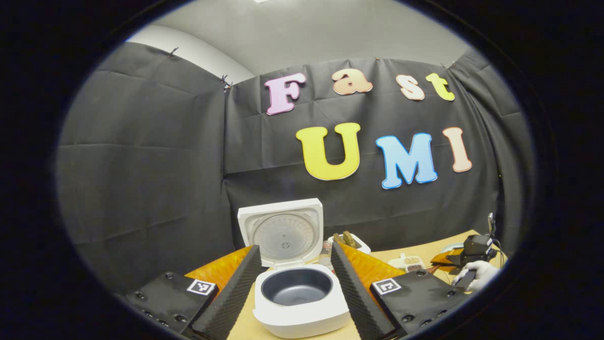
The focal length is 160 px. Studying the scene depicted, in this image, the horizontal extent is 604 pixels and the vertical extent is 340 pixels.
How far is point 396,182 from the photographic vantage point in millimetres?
761

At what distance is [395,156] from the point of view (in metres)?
0.766

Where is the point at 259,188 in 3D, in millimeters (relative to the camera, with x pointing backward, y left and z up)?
(-932, 253, -124)

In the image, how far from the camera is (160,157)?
1.851 ft

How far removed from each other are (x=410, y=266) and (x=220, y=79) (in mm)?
1815

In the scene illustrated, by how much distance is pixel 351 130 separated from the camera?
0.828 metres

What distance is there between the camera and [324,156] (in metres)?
0.860

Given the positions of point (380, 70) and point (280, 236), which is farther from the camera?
point (380, 70)

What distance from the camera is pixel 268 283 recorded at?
0.385 m

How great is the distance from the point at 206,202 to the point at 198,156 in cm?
31.0

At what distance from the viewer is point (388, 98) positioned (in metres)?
0.783

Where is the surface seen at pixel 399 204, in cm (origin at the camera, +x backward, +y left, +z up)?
(-75.1, -53.9, -20.5)

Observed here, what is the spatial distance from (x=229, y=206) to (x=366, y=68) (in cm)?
140.1

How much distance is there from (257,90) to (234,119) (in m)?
0.292

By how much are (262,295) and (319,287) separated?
8.21 inches

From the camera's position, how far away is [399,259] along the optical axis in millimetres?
526

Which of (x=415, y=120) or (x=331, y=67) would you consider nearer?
(x=415, y=120)

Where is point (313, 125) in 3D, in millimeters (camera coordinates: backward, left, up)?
(-892, -65, 287)

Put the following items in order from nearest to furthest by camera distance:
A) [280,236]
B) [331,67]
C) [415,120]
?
[280,236] < [415,120] < [331,67]

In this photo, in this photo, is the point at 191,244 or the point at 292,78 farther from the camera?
the point at 292,78

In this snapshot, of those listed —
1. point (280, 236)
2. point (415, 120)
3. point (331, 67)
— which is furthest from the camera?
point (331, 67)

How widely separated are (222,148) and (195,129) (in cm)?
25.7

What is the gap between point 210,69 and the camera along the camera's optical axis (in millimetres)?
1403
